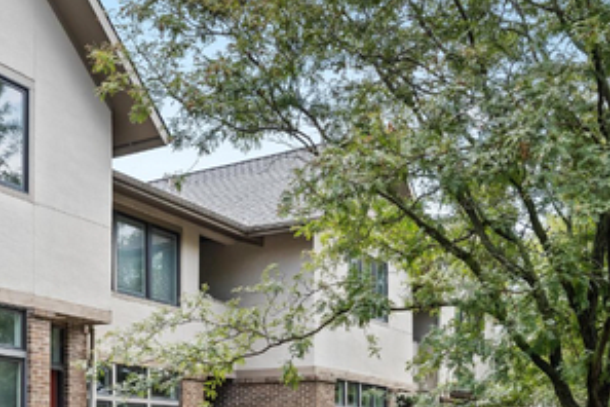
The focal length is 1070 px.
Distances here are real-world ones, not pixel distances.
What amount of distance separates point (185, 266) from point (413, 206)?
9715 millimetres

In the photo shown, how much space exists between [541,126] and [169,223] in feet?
38.6

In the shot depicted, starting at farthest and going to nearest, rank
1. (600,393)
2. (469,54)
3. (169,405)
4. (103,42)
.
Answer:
1. (169,405)
2. (103,42)
3. (600,393)
4. (469,54)

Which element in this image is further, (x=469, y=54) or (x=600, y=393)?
(x=600, y=393)

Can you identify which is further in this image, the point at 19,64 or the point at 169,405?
the point at 169,405

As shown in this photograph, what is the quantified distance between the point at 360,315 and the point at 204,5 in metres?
4.03

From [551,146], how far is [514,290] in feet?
9.21

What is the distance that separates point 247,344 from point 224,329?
416mm

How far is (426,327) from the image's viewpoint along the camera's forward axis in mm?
31397

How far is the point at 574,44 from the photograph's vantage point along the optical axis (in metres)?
11.6

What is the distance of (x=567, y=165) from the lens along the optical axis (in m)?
10.3

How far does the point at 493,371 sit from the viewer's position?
1294cm

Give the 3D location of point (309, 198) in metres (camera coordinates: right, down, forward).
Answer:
(0.04, -0.06, 12.18)

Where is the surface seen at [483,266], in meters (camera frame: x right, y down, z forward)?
(2.15, 0.75, 13.13)

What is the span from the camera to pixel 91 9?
15634 millimetres

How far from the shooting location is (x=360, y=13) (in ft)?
41.3

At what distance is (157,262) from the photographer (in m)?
20.6

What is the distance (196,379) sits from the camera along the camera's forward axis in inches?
821

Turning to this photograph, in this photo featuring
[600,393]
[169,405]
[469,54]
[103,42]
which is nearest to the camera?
[469,54]

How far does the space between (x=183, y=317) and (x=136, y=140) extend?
4.80m

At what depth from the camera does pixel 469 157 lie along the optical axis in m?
10.7

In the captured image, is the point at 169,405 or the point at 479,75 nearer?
the point at 479,75

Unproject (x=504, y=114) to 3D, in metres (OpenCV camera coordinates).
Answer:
(1.96, -0.89, 10.75)
